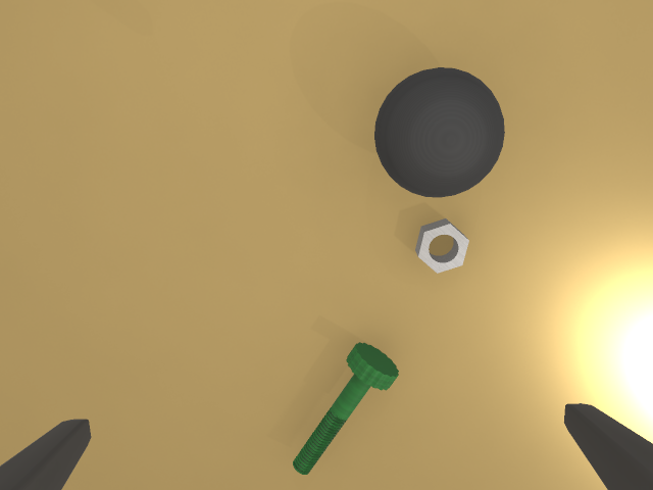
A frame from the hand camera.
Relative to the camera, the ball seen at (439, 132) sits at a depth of 6.0 in.
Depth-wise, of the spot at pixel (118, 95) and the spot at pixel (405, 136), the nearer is the spot at pixel (405, 136).
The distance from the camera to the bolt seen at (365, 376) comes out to 7.8 in.
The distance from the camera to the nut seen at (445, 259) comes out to 7.8 in.
